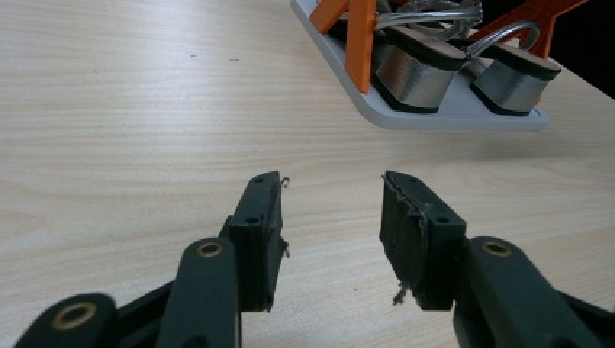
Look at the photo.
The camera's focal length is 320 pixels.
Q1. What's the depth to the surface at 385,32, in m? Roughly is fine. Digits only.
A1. 0.26

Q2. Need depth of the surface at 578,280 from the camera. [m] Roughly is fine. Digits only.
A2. 0.20

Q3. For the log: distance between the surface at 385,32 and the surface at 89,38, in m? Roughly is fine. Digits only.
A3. 0.23

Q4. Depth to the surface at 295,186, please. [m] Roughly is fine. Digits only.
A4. 0.19

